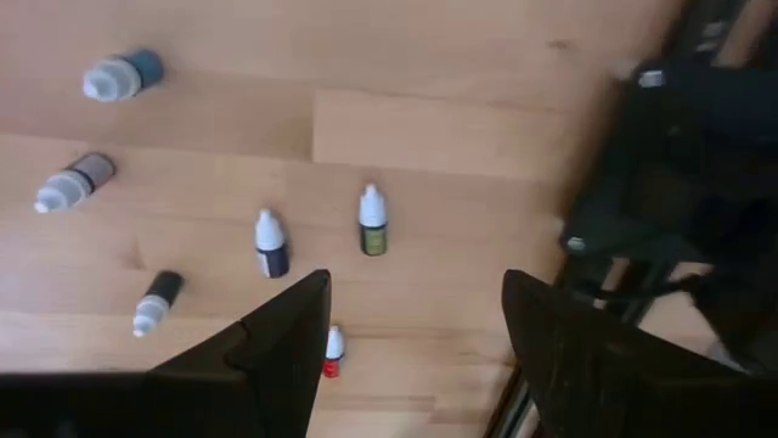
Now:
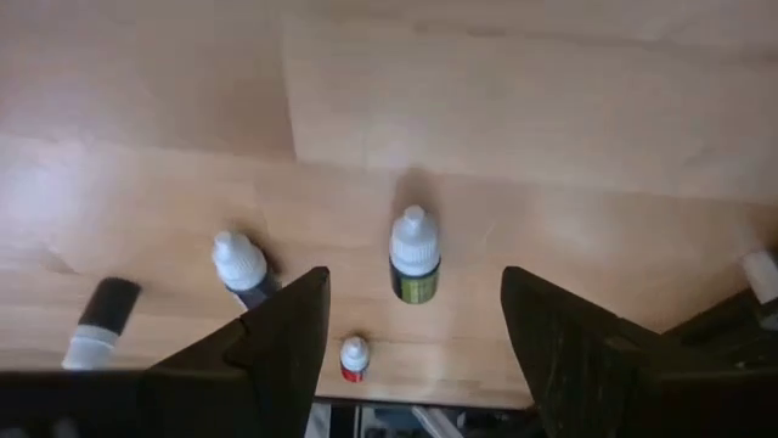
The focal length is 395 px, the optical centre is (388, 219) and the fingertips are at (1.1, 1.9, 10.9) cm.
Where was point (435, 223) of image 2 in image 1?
[382, 196]
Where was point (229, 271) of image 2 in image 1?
[264, 234]
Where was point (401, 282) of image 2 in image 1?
[365, 236]
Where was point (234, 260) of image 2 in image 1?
[268, 226]
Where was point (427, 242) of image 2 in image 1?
[378, 202]
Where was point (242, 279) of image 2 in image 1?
[271, 241]
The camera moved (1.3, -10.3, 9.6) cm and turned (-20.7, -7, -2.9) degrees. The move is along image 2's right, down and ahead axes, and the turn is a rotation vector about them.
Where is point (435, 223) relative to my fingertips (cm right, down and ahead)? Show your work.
Match in image 1: (382, 196)
Lens distortion: small
With the camera's turn undone = (382, 196) rotated by (20.7, 7, 2.9) degrees = (438, 43)
Shift in y = 43 - 223 = -180 px
Pixels from centre = 43 - 219 = -176 px
Depth = (focal length * move down - pixels from centre * move ahead) / shift = (395 * (-10.3) - (-176) * 9.6) / (-180) = (-4068.5 - (-1689.6)) / (-180) = -2378.9 / (-180) = 13.2 cm
Right of the camera = (x - centre x) * depth / focal length = (435 - 388) * 13.2 / 395 = 1.6 cm
Down from the camera = (y - centre y) * depth / focal length = (223 - 219) * 13.2 / 395 = 0.1 cm
Offset = (right, down, depth) - fingertips = (1.6, 0.1, 13.2) - (1.1, 1.9, 10.9) = (0.5, -1.8, 2.3) cm
Between the fingers? no
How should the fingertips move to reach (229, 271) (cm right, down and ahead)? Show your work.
Match in image 1: (264, 234)
Lens distortion: small
With the camera's turn undone = (264, 234) rotated by (20.7, 7, 2.9) degrees = (314, 83)
Shift in y = 83 - 271 = -188 px
Pixels from centre = 83 - 219 = -136 px
Depth = (focal length * move down - pixels from centre * move ahead) / shift = (395 * (-10.3) - (-136) * 9.6) / (-188) = (-4068.5 - (-1305.6)) / (-188) = -2762.9 / (-188) = 14.7 cm
Right of the camera = (x - centre x) * depth / focal length = (229 - 388) * 14.7 / 395 = -5.9 cm
Down from the camera = (y - centre y) * depth / focal length = (271 - 219) * 14.7 / 395 = 1.9 cm
Offset = (right, down, depth) - fingertips = (-5.9, 1.9, 14.7) - (1.1, 1.9, 10.9) = (-7.0, 0.0, 3.8) cm
Between the fingers? no
